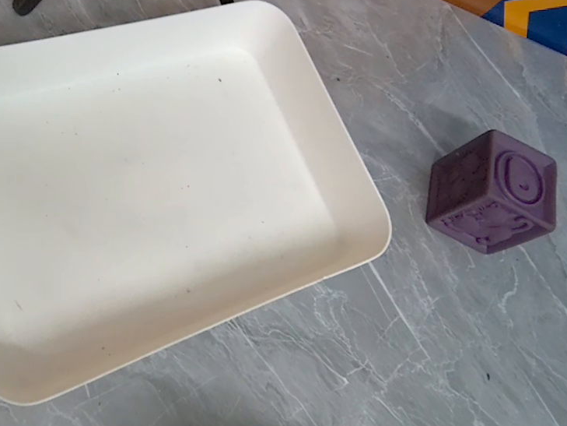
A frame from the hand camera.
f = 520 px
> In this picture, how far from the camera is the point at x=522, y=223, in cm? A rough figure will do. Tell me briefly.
The camera is 43 centimeters from the point at x=522, y=223.
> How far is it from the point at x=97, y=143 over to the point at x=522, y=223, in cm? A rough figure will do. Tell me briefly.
I get 30 centimeters.
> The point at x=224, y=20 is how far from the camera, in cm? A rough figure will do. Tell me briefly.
38 centimeters, roughly.
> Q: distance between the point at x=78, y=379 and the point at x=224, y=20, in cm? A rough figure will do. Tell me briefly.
Best guess: 26 centimeters.
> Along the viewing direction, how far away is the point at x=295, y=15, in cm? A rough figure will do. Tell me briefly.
Around 46 centimeters.
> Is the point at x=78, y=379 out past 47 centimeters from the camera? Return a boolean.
false
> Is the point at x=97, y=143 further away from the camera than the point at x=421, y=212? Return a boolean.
false
